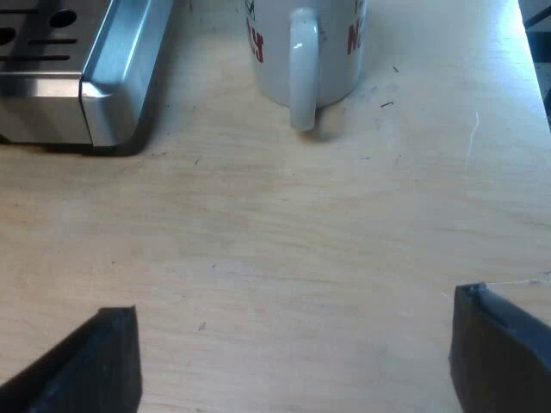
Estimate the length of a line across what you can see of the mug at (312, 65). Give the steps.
Actual span ≈ 7.4 cm
Edges: (254, 65), (361, 65)
Span in pixels = 361 - 254 = 107 px
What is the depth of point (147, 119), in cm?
37.8
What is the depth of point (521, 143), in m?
0.349
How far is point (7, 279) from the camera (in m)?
0.314
